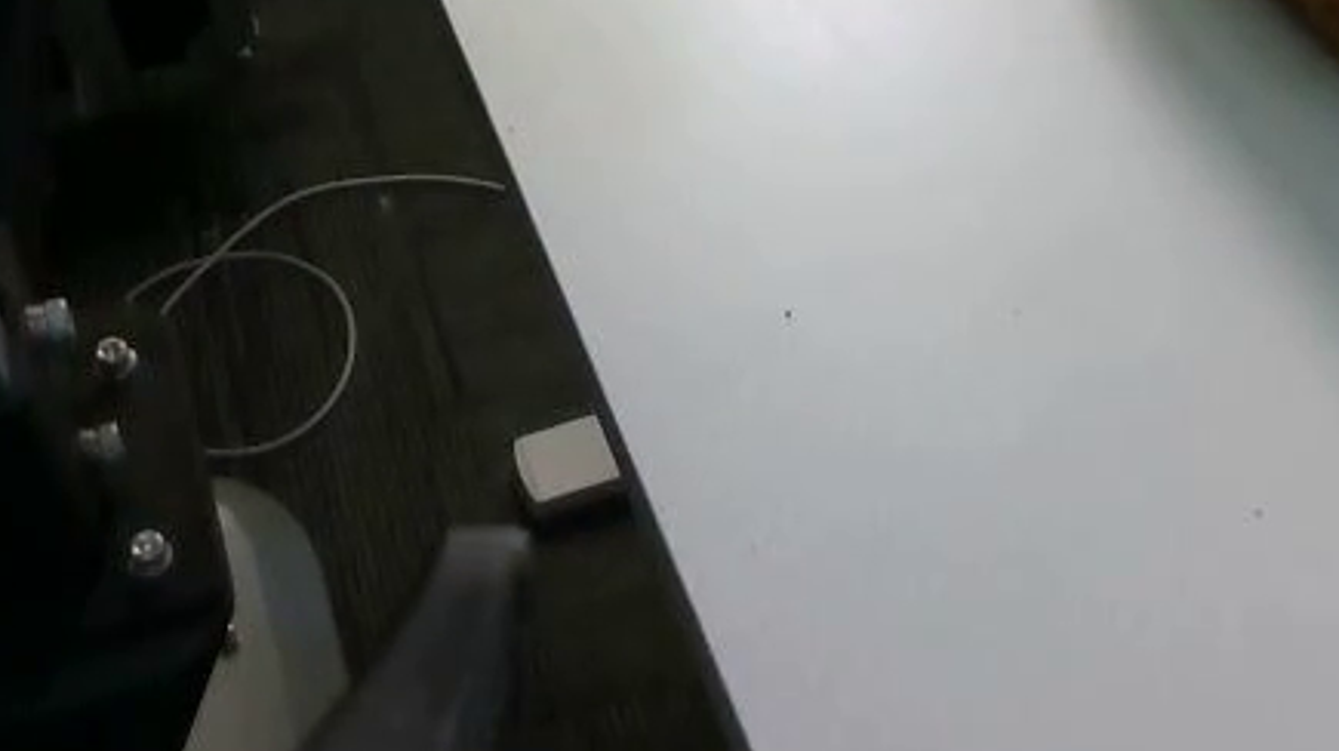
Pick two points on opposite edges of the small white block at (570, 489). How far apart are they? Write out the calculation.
Real size ~ 7.3 cm
Edges: (552, 424), (581, 525)
Size in pixels = sqrt((581 - 552)**2 + (525 - 424)**2) = 105 px
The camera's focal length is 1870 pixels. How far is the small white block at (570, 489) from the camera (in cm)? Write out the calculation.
Distance from the camera = focal length * real size / size in pixels = 1870 * 7.3 / 105 = 130.0 cm
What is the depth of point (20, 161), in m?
0.443
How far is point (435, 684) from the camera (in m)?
0.092
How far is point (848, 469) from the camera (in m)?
0.461
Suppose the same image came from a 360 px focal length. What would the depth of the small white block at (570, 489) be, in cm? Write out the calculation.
Distance from the camera = focal length * real size / size in pixels = 360 * 7.3 / 105 = 25.0 cm
